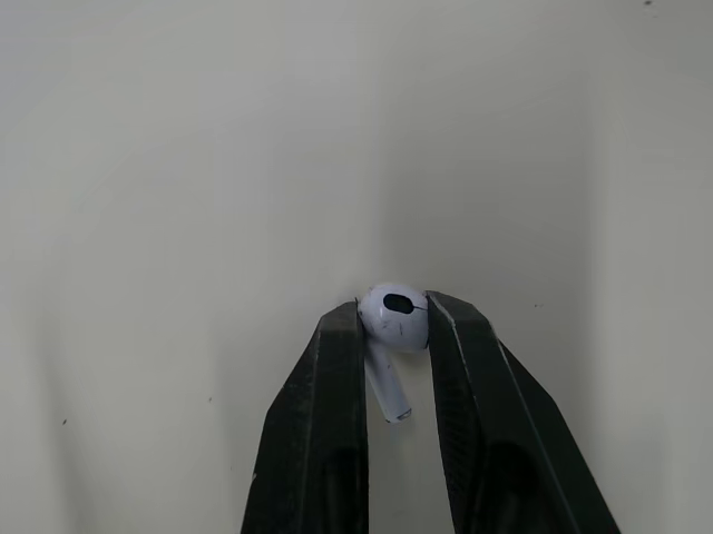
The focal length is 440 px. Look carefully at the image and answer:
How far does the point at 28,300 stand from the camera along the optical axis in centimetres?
10.0

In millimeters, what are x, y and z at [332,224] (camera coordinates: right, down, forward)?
(-6, -10, 99)

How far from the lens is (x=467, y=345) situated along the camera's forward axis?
2.84 inches

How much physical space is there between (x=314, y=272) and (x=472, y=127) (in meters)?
0.049

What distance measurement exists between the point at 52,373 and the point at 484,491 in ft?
0.330

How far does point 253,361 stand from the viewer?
101mm

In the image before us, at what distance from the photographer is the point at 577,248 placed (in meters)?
0.101

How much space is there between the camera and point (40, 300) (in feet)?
0.328

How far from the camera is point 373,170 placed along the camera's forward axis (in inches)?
3.86

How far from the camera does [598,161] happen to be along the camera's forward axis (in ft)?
0.325

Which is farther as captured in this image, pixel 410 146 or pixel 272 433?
pixel 410 146

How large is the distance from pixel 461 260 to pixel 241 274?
0.168ft

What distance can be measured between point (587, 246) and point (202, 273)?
3.55 inches

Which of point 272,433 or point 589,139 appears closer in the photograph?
point 272,433

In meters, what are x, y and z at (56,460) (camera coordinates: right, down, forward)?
(-0.075, 0.048, 0.104)

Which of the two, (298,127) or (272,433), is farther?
(298,127)

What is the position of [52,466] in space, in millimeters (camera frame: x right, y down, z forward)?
(-76, 50, 105)

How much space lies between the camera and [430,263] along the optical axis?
0.328ft

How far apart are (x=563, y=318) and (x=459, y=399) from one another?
0.046 meters

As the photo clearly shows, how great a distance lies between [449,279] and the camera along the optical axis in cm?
10.0
